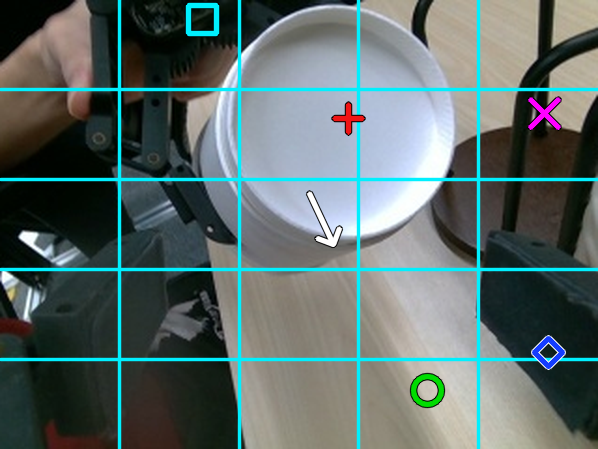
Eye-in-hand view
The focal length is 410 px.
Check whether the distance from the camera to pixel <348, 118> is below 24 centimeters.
Yes

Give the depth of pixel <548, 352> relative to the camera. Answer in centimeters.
7.6

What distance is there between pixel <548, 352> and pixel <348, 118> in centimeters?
6.8

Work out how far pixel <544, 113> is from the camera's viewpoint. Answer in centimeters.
25.0

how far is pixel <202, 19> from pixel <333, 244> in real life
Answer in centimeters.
12.0

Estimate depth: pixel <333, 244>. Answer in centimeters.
10.3

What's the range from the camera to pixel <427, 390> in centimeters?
20.3

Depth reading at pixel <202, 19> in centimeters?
16.6

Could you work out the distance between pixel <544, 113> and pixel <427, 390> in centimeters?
17.9

